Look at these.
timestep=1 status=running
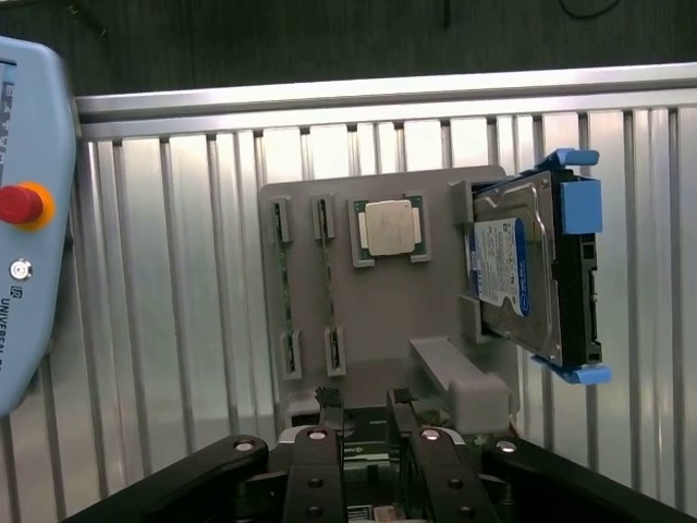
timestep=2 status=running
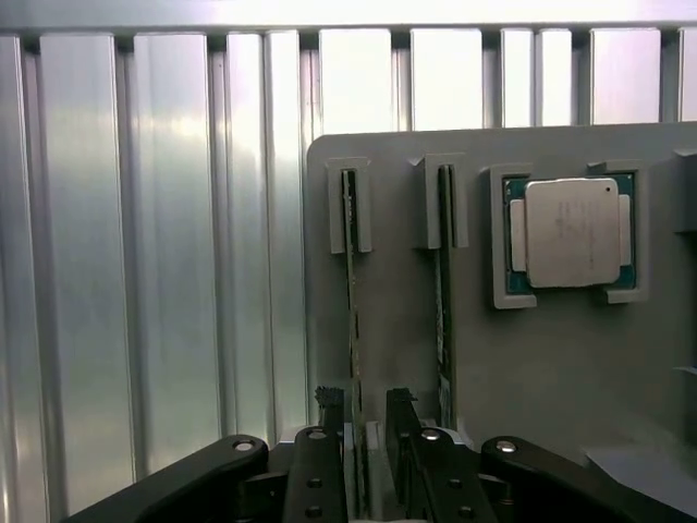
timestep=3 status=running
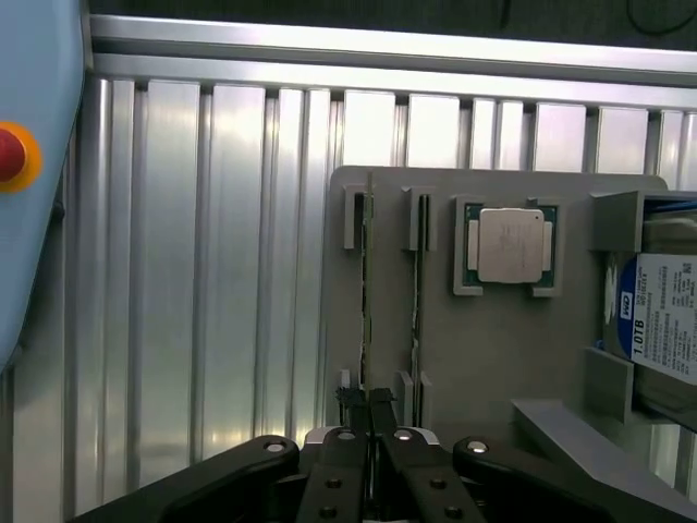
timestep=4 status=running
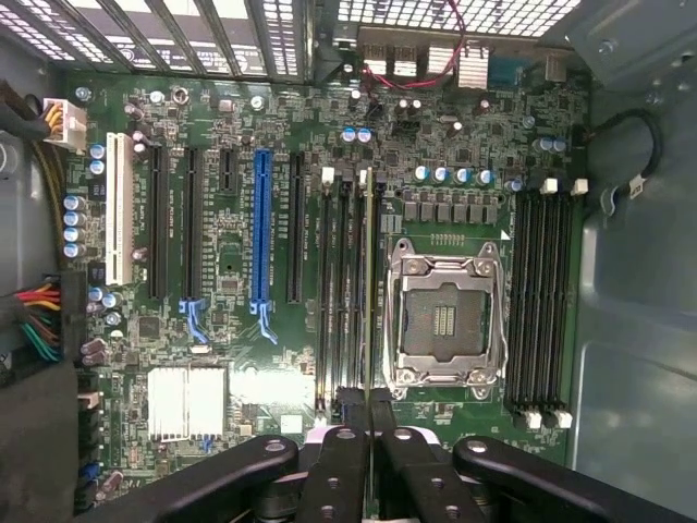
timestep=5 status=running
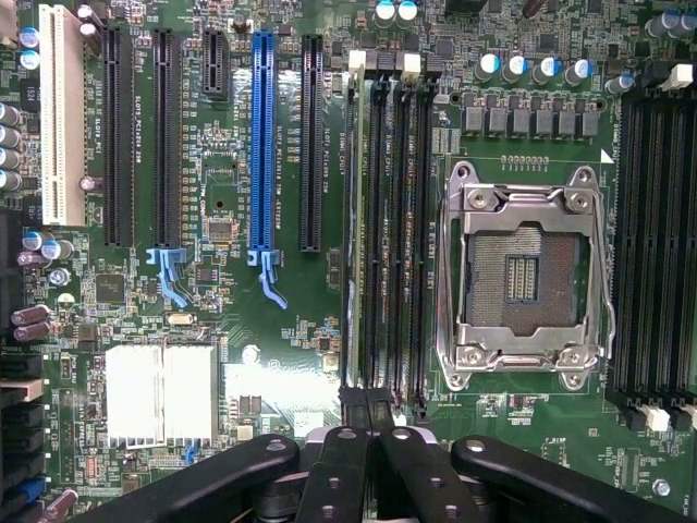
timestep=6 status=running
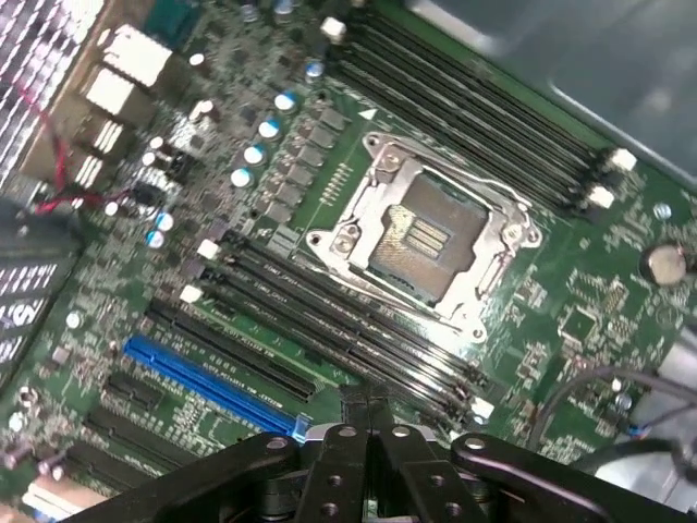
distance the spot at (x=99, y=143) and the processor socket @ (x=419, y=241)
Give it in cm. 15.5 centimeters
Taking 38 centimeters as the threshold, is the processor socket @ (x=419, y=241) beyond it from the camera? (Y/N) N
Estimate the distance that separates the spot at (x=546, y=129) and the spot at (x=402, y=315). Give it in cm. 11.7 centimeters
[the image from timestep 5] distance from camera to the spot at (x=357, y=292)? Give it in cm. 17.6 centimeters
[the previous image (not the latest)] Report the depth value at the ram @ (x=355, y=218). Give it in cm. 18.6 centimeters
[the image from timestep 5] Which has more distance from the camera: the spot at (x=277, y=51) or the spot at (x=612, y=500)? The spot at (x=277, y=51)
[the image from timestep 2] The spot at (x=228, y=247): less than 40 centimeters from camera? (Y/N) Y
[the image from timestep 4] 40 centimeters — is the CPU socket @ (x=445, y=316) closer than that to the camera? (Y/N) Y
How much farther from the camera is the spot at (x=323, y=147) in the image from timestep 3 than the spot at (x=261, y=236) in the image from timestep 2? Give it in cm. 7.4 centimeters
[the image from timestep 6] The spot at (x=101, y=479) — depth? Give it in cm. 20.7 centimeters
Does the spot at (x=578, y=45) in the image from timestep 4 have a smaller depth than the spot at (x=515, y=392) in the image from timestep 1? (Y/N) Y
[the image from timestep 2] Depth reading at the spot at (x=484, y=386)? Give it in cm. 18.5 centimeters
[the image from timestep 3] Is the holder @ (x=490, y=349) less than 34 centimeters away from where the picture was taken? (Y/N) Y
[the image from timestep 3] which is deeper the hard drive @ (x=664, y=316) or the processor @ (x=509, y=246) The processor
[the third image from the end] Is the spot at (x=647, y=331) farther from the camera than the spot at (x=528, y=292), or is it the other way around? The spot at (x=528, y=292)
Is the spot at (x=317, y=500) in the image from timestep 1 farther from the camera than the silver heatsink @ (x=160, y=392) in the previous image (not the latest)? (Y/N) N
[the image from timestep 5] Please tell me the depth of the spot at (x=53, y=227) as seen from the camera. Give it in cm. 18.4 centimeters
